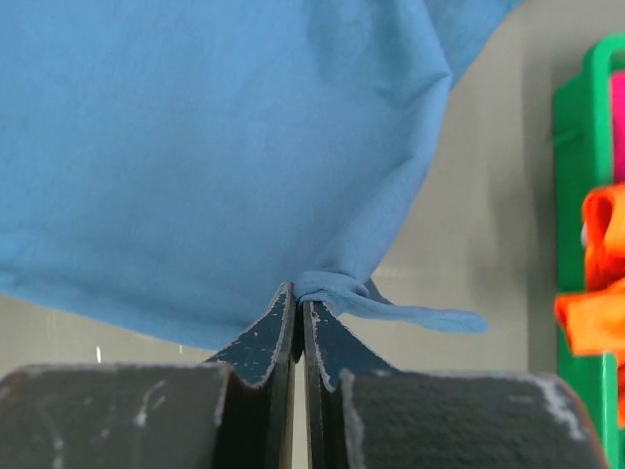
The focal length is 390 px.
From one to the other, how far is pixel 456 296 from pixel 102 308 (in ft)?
0.909

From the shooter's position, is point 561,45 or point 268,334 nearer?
point 268,334

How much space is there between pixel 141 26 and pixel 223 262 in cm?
19.1

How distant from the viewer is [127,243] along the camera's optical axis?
0.965ft

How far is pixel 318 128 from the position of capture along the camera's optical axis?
1.010 ft

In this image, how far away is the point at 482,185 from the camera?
320 mm

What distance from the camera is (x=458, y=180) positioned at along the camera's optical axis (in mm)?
318

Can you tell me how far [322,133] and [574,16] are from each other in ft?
0.784

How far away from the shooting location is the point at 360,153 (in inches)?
12.07

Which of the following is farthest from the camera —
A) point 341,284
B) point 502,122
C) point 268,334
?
point 502,122

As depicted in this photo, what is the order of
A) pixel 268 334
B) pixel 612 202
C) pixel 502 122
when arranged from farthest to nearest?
pixel 502 122
pixel 612 202
pixel 268 334

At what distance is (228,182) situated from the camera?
0.992 ft

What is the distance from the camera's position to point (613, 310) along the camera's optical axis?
22.8 cm

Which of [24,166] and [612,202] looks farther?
[24,166]

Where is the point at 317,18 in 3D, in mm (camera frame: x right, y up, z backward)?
(4, 169, -303)

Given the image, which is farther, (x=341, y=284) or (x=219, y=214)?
(x=219, y=214)

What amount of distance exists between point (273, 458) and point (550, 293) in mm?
335

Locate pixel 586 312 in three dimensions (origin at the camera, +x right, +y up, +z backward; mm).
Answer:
(164, -47, -230)

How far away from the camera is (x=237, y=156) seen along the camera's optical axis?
303 millimetres

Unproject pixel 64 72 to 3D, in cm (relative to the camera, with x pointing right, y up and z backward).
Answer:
(-18.8, 12.3, -29.1)

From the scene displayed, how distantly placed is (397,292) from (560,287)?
5.37 inches

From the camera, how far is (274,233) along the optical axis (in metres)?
0.304

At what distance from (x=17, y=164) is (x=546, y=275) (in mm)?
427
